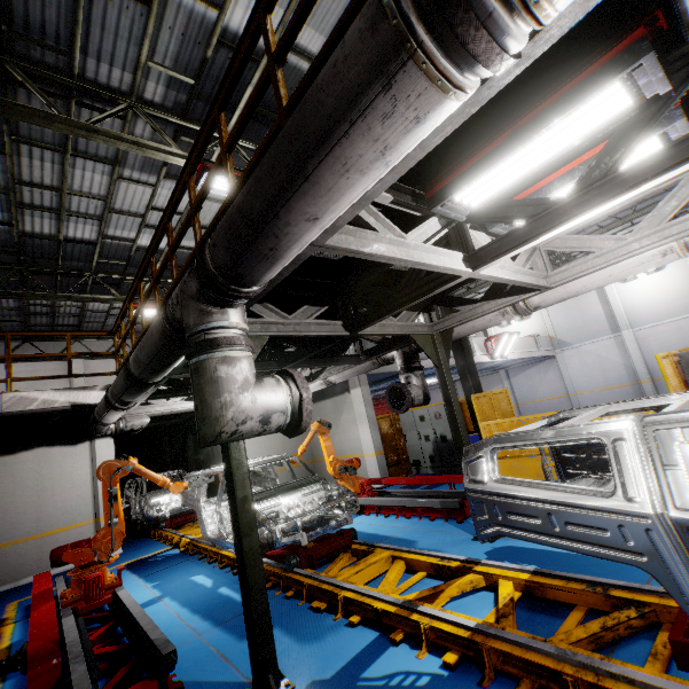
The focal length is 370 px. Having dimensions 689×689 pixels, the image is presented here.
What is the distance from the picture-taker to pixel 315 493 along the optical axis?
6927 millimetres

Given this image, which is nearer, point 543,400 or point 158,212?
point 158,212

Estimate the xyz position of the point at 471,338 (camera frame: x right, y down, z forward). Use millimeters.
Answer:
(6541, -286, 18990)

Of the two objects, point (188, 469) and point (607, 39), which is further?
point (188, 469)

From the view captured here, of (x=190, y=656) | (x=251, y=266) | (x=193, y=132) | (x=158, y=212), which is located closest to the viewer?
(x=251, y=266)

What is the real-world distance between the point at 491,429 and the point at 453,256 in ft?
25.3

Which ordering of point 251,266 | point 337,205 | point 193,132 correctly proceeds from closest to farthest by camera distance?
point 337,205, point 251,266, point 193,132

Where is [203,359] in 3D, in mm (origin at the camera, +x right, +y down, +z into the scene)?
(-1051, 112, 2715)

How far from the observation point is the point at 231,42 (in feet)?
21.7

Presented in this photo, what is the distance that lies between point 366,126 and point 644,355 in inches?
1047

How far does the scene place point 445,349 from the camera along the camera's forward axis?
6436 mm

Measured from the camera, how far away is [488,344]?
20.0 m

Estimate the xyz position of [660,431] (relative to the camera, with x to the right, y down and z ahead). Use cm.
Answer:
(179, 50, 211)

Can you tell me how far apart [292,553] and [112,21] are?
8952 mm

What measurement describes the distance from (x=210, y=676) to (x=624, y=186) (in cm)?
584

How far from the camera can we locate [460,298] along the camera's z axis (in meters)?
6.15

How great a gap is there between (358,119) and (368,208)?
1.59 m

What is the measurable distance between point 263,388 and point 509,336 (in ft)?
62.0

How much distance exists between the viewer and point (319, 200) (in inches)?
70.2

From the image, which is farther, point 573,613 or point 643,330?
point 643,330

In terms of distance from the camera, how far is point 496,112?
2811 millimetres

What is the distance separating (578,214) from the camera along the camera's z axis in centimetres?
304

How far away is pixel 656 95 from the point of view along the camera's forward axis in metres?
2.50
